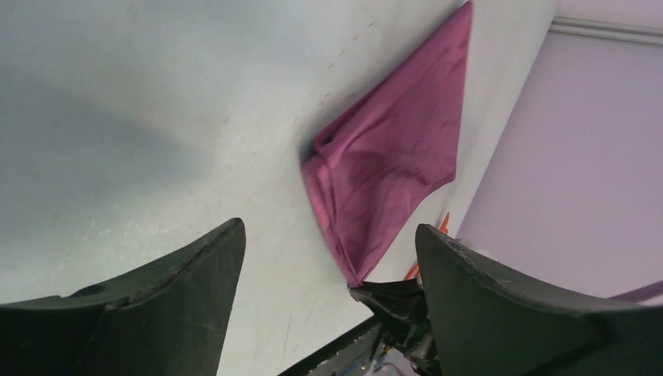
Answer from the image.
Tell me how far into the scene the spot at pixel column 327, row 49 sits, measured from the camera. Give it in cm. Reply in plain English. It's 19.5 cm away.
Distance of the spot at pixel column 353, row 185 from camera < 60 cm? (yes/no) yes
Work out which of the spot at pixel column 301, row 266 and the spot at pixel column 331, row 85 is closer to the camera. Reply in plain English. Looks like the spot at pixel column 331, row 85.
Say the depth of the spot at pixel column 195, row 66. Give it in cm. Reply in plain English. 13.6 cm from the camera.
